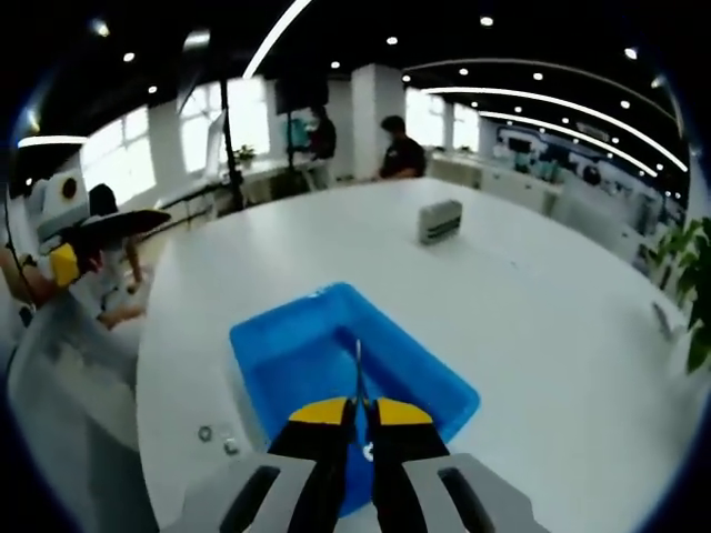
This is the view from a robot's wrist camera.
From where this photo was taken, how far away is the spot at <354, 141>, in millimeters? about 3565 millimeters
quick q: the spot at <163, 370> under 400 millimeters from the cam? yes
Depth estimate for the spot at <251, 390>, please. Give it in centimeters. about 14.0 centimeters
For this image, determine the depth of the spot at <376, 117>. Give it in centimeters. about 299.3 centimeters
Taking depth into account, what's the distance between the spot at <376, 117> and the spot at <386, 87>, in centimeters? about 61.2 centimeters
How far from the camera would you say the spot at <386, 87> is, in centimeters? about 276.0 centimeters
